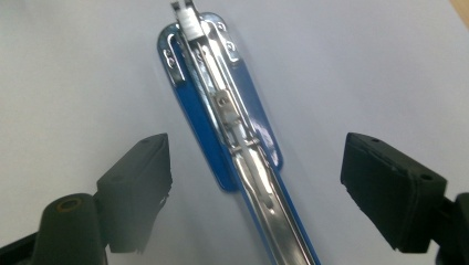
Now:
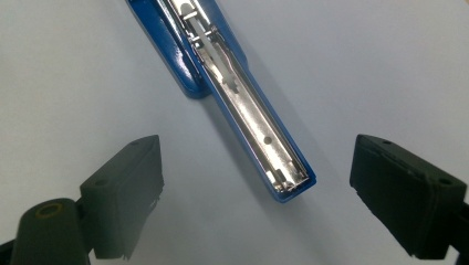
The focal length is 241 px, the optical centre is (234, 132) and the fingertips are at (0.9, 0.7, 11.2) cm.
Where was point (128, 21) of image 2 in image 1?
[171, 103]
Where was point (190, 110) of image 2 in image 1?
[222, 203]
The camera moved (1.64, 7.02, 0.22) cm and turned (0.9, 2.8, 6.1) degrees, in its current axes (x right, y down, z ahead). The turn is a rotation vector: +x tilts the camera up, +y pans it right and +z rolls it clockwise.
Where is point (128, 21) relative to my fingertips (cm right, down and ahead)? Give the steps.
Same point in image 1: (171, 103)
Lens distortion: small
With the camera's turn undone = (171, 103) rotated by (-0.9, -2.8, -6.1) degrees = (156, 114)
Shift in y = 114 - 21 = 93 px
Pixels from centre = 114 - 132 = -18 px
Depth = (focal length * move down - pixels from centre * move ahead) / shift = (241 * 7.02 - (-18) * 0.22) / 93 = (1691.82 - (-3.96)) / 93 = 1695.78 / 93 = 18.2 cm
Right of the camera = (x - centre x) * depth / focal length = (128 - 234) * 18.2 / 241 = -8.0 cm
Down from the camera = (y - centre y) * depth / focal length = (21 - 132) * 18.2 / 241 = -8.4 cm
Offset = (right, down, depth) - fingertips = (-8.0, -8.4, 18.2) - (0.9, 0.7, 11.2) = (-8.9, -9.1, 7.0) cm
Would closing now pinch that exact spot? no
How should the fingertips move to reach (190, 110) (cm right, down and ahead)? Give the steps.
Same point in image 1: (222, 203)
Lens distortion: small
With the camera's turn undone = (222, 203) rotated by (-0.9, -2.8, -6.1) degrees = (218, 209)
Shift in y = 209 - 110 = 99 px
Pixels from centre = 209 - 132 = 77 px
Depth = (focal length * move down - pixels from centre * move ahead) / shift = (241 * 7.02 - 77 * 0.22) / 99 = (1691.82 - 16.94) / 99 = 1674.88 / 99 = 16.9 cm
Right of the camera = (x - centre x) * depth / focal length = (190 - 234) * 16.9 / 241 = -3.1 cm
Down from the camera = (y - centre y) * depth / focal length = (110 - 132) * 16.9 / 241 = -1.5 cm
Offset = (right, down, depth) - fingertips = (-3.1, -1.5, 16.9) - (0.9, 0.7, 11.2) = (-4.0, -2.2, 5.7) cm
Would closing now pinch that exact spot? no
